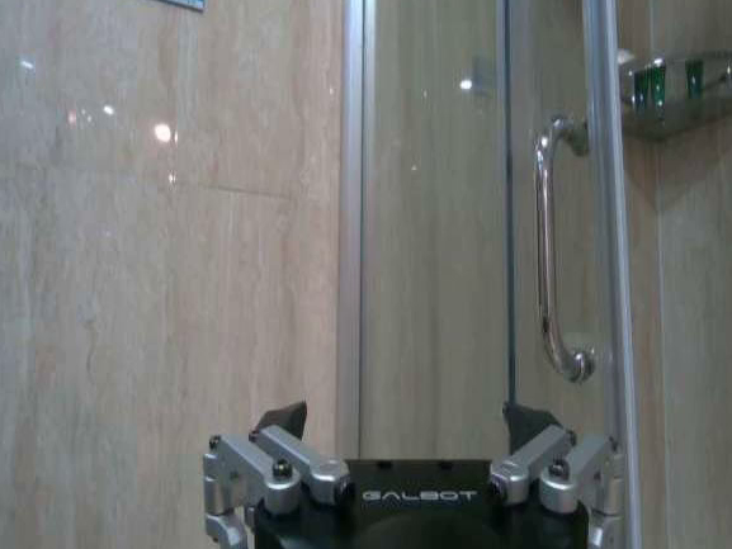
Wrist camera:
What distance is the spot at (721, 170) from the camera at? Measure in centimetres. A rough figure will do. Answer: 93cm.
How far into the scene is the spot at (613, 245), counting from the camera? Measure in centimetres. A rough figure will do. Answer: 31cm.
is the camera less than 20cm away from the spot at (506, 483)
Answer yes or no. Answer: Yes.
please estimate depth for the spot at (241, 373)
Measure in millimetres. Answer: 656mm.
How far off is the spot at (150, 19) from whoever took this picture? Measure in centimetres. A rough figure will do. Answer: 64cm.
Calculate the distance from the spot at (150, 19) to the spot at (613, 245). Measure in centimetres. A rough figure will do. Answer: 67cm.
